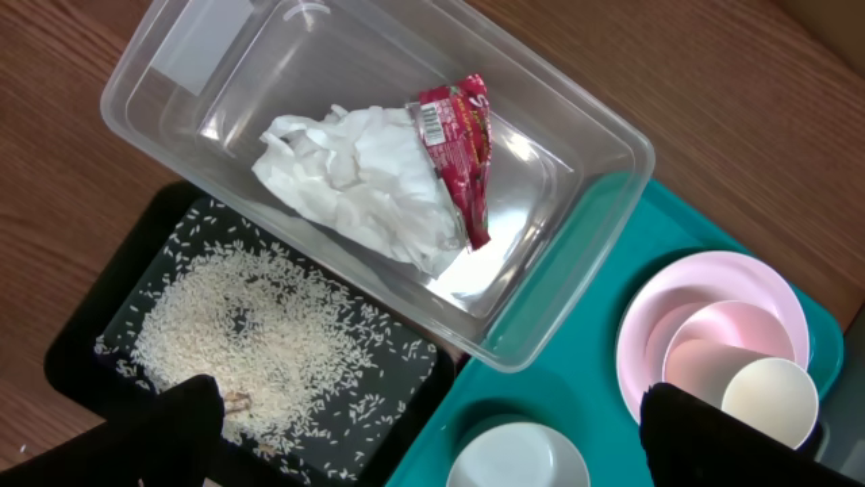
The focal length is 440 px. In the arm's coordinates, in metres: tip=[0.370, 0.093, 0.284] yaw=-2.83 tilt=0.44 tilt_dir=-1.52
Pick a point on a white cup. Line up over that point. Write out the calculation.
White cup: at (771, 398)
Spot straight below the gripper: (394, 272)
Offset right in the picture ≈ 0.273 m
Offset up in the picture ≈ -0.086 m
Picture right, in the arm's axes = (cos(yaw), sin(yaw)) = (cos(-2.83), sin(-2.83)) = (-0.952, -0.307)
Picture up, in the arm's axes = (-sin(yaw), cos(yaw)) = (0.307, -0.952)
Move = offset right × picture right + offset up × picture up = 0.273 × (-0.952, -0.307) + (-0.086) × (0.307, -0.952) = (-0.286, -0.002) m
Goal = tip + move = (0.370, 0.093) + (-0.286, -0.002) = (0.084, 0.091) m
Length of the move = √((-0.286)² + (-0.002)²) = 0.286 m
Already lined up (within 0.02 m)? 0.286 ≥ 0.02, so no
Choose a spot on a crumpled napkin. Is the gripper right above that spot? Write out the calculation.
Crumpled napkin: at (358, 183)
Spot straight below the gripper: (394, 272)
Offset right in the picture ≈ -0.029 m
Offset up in the picture ≈ 0.072 m
Picture right, in the arm's axes = (cos(yaw), sin(yaw)) = (cos(-2.83), sin(-2.83)) = (-0.952, -0.307)
Picture up, in the arm's axes = (-sin(yaw), cos(yaw)) = (0.307, -0.952)
Move = offset right × picture right + offset up × picture up = -0.029 × (-0.952, -0.307) + 0.072 × (0.307, -0.952) = (0.050, -0.060) m
Goal = tip + move = (0.370, 0.093) + (0.050, -0.060) = (0.420, 0.033) m
Length of the move = √(0.050² + (-0.060)²) = 0.078 m
Lined up (within 0.02 m)? 0.078 ≥ 0.02, so no
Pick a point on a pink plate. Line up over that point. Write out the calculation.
Pink plate: at (649, 325)
Spot straight below the gripper: (394, 272)
Offset right in the picture ≈ 0.231 m
Offset up in the picture ≈ -0.049 m
Picture right, in the arm's axes = (cos(yaw), sin(yaw)) = (cos(-2.83), sin(-2.83)) = (-0.952, -0.307)
Picture up, in the arm's axes = (-sin(yaw), cos(yaw)) = (0.307, -0.952)
Move = offset right × picture right + offset up × picture up = 0.231 × (-0.952, -0.307) + (-0.049) × (0.307, -0.952) = (-0.235, -0.024) m
Goal = tip + move = (0.370, 0.093) + (-0.235, -0.024) = (0.135, 0.069) m
Length of the move = √((-0.235)² + (-0.024)²) = 0.236 m
Already lined up (within 0.02 m)? 0.236 ≥ 0.02, so no
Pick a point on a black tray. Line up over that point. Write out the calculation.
Black tray: at (81, 357)
Spot straight below the gripper: (394, 272)
Offset right in the picture ≈ -0.256 m
Offset up in the picture ≈ -0.070 m
Picture right, in the arm's axes = (cos(yaw), sin(yaw)) = (cos(-2.83), sin(-2.83)) = (-0.952, -0.307)
Picture up, in the arm's axes = (-sin(yaw), cos(yaw)) = (0.307, -0.952)
Move = offset right × picture right + offset up × picture up = -0.256 × (-0.952, -0.307) + (-0.070) × (0.307, -0.952) = (0.222, 0.145) m
Goal = tip + move = (0.370, 0.093) + (0.222, 0.145) = (0.592, 0.238) m
Length of the move = √(0.222² + 0.145²) = 0.265 m
Already lined up (within 0.02 m)? 0.265 ≥ 0.02, so no
